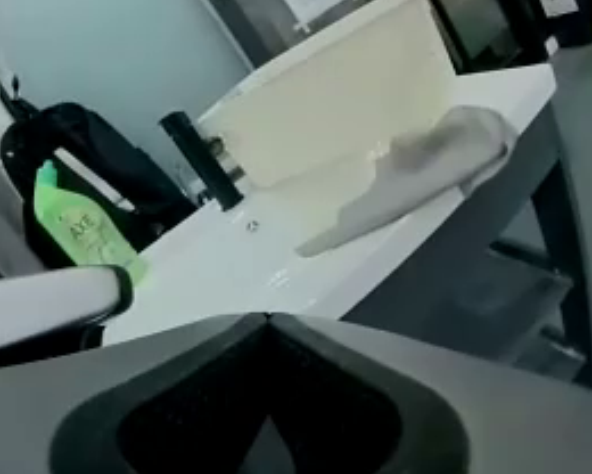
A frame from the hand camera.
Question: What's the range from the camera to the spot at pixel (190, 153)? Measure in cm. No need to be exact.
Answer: Its depth is about 54 centimetres.

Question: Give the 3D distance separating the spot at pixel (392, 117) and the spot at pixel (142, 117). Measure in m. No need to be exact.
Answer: Somewhere around 1.16 metres.

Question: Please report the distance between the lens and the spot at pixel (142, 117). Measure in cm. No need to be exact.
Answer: I'd say 123 centimetres.

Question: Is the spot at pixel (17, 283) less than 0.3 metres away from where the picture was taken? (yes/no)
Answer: yes

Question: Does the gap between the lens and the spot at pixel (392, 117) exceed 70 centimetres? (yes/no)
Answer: no

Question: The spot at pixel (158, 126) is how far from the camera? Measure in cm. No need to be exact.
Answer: Roughly 127 centimetres from the viewpoint.

